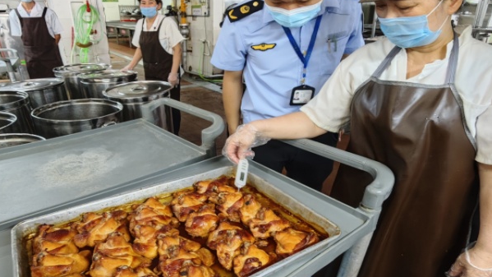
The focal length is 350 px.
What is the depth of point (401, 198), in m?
0.784
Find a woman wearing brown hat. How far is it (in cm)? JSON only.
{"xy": [158, 47], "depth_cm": 224.4}
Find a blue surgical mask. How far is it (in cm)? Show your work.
Pixel: (411, 30)
Endpoints: (382, 31), (443, 25)
Span in the image = sqrt((443 - 382)^2 + (31 - 25)^2) = 61 px
Physical span ≈ 12.9 cm
Distance from the camera = focal length * physical span / span in the image = 350 * 12.9 / 61 = 74.0 cm
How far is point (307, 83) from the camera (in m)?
1.079
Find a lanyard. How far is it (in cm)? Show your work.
Pixel: (309, 48)
Endpoints: (301, 84), (318, 16)
Span in the image = sqrt((318 - 301)^2 + (84 - 16)^2) = 70 px
Physical span ≈ 21.2 cm
Distance from the camera = focal length * physical span / span in the image = 350 * 21.2 / 70 = 106.0 cm
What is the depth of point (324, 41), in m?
1.059
